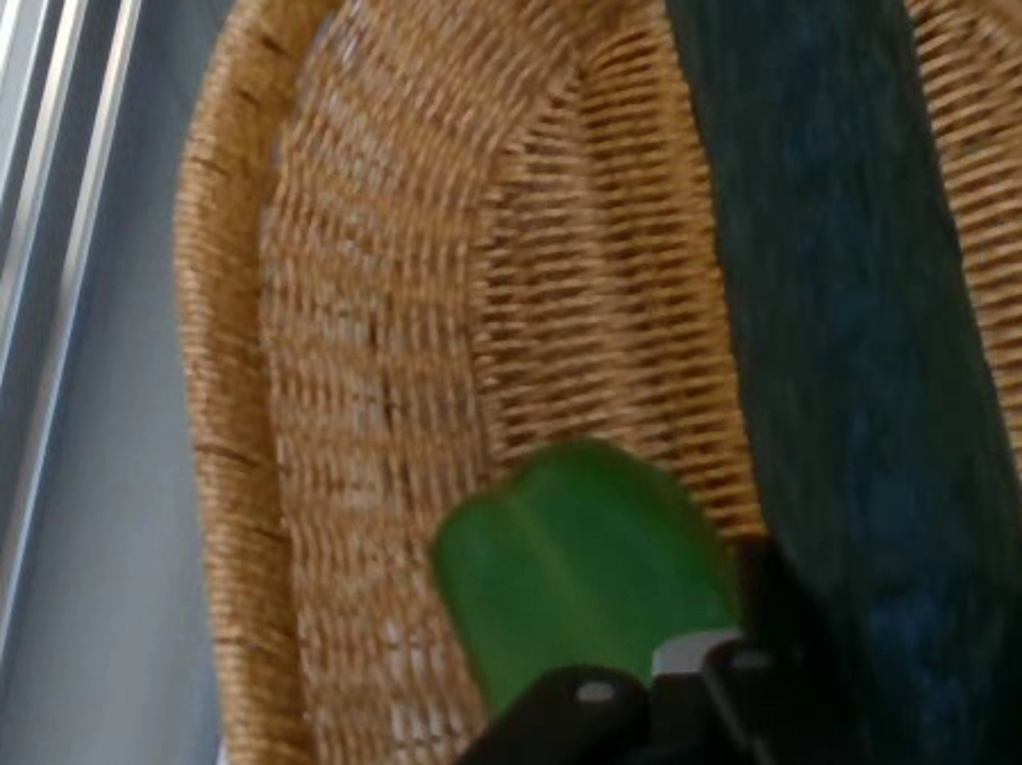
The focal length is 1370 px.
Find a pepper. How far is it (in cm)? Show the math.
Location: (584, 559)
Endpoints: (455, 623), (704, 519)
Apparent size = sqrt((704 - 455)^2 + (623 - 519)^2) = 270 px
Real size ≈ 6.1 cm
Distance from the camera = focal length * real size / apparent size = 1370 * 6.1 / 270 = 31.0 cm
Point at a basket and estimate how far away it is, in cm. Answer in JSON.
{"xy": [448, 268], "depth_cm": 37.5}
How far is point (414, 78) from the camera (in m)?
0.369
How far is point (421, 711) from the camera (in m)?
0.325
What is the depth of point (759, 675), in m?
0.131
